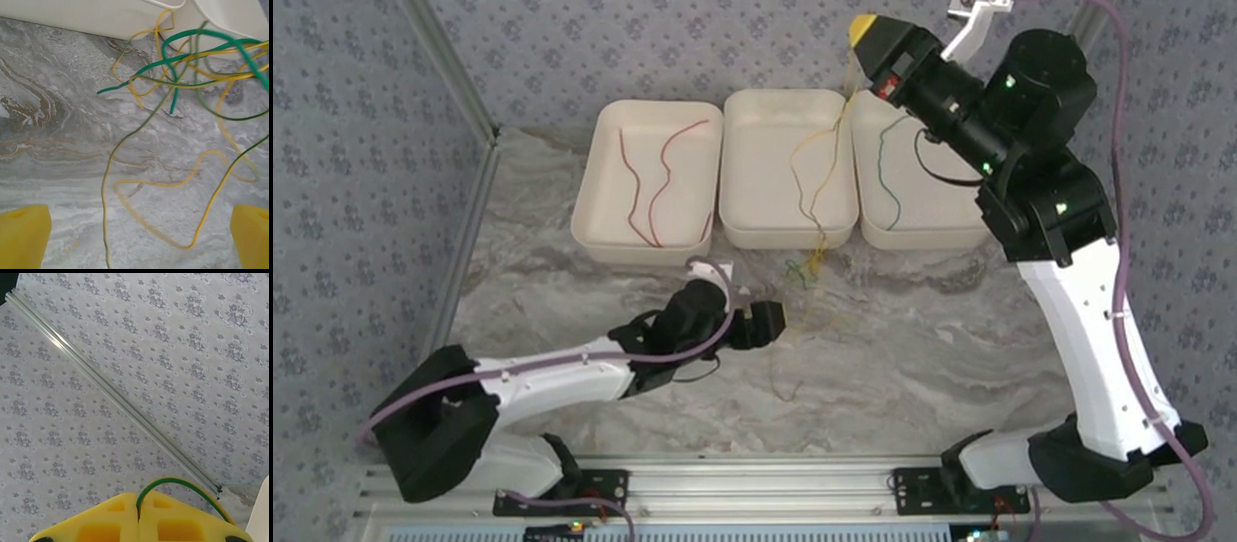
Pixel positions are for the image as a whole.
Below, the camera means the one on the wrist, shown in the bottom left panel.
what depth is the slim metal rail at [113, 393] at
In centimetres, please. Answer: around 91.2 cm
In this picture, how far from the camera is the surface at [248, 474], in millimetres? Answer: around 881 mm
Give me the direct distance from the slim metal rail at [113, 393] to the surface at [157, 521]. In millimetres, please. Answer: around 847 mm
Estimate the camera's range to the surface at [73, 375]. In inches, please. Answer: around 34.5 in
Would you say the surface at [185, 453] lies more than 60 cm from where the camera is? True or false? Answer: true
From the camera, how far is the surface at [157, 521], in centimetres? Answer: around 7.2 cm
